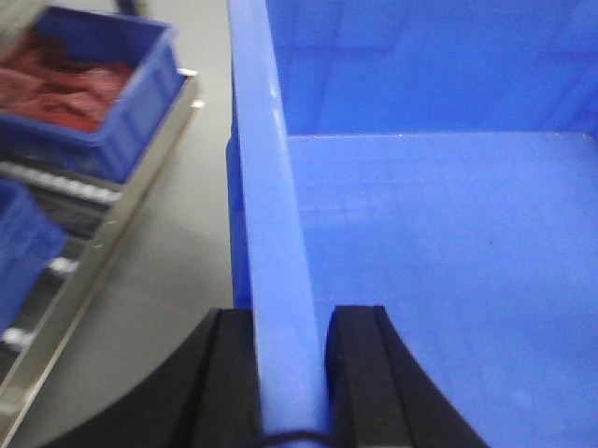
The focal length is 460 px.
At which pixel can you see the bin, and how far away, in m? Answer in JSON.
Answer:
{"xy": [276, 206], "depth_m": 0.120}

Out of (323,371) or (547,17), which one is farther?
(547,17)

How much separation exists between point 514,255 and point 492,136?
0.10m

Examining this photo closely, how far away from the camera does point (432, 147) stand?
0.37 metres

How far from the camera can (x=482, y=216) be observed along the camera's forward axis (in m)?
0.34

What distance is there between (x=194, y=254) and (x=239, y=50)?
984 mm

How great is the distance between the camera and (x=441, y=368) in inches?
11.39

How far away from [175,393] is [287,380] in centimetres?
2.8

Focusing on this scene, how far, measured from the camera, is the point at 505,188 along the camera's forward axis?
0.35m

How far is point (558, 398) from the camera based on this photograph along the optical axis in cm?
28.2

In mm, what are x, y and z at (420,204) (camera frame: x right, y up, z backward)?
(96, -2, -338)

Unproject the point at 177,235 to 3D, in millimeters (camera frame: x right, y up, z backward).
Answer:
(-270, -81, -1119)

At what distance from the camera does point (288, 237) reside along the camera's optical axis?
0.387 ft

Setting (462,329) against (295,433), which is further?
(462,329)

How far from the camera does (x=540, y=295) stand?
316 mm

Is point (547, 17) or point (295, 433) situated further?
point (547, 17)

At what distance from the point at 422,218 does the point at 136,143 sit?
891 millimetres

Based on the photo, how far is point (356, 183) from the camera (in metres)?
0.35
